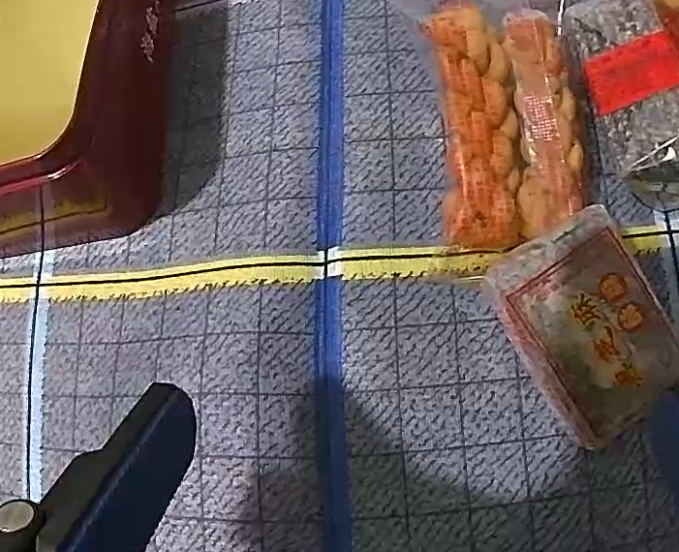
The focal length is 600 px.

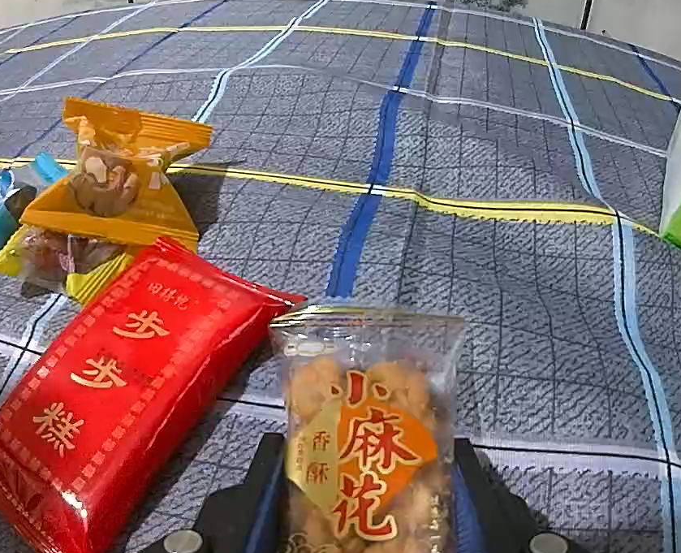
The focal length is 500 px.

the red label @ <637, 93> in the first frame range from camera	13.7cm
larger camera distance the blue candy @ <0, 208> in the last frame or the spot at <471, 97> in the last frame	the spot at <471, 97> in the last frame
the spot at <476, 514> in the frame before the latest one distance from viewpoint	14.3cm
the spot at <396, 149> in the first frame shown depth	17.8cm
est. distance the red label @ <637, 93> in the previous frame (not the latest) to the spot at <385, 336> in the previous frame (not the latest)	9.4cm
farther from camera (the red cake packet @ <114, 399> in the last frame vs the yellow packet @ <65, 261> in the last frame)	the yellow packet
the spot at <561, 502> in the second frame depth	10.7cm
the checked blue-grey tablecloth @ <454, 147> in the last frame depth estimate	21.4cm
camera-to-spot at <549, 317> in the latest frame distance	15.5cm
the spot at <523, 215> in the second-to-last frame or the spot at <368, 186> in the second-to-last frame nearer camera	the spot at <523, 215> in the second-to-last frame
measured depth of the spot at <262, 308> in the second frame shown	14.7cm
